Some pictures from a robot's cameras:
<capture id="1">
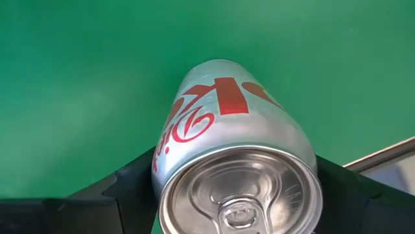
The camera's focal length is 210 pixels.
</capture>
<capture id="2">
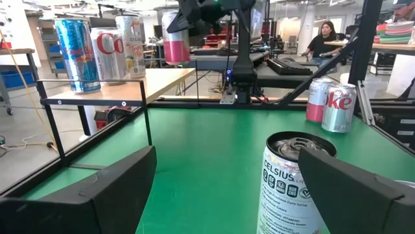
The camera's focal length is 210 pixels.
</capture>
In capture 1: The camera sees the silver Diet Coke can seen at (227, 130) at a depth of 8.3 cm.
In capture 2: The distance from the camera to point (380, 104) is 64.2 cm.
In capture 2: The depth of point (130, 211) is 7.8 cm.
